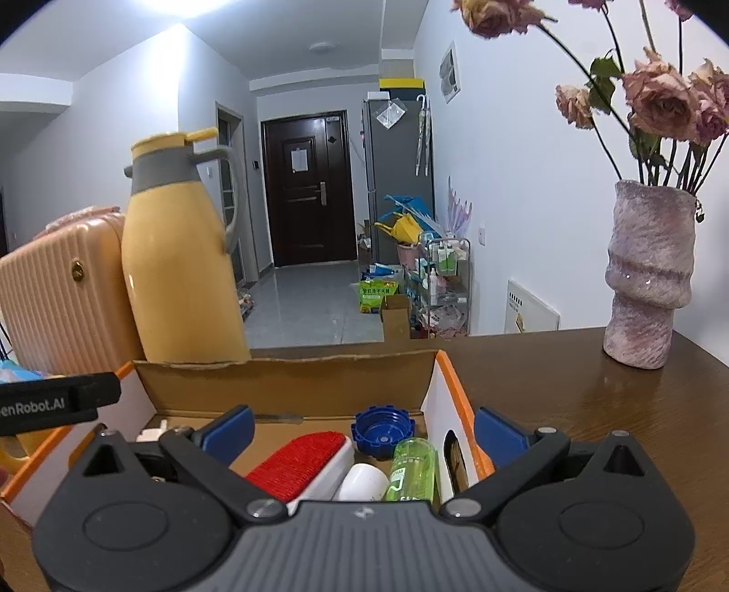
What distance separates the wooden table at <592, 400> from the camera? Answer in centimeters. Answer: Somewhere near 30.7 centimeters.
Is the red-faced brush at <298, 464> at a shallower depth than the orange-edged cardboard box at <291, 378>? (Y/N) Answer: Y.
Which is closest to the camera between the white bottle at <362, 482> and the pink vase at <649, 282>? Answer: The nearer one is the white bottle.
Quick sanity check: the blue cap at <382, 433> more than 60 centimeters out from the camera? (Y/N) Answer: N.
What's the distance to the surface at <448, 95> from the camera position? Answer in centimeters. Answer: About 177.2 centimeters.
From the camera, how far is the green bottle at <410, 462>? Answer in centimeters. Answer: Estimated at 22.8 centimeters.
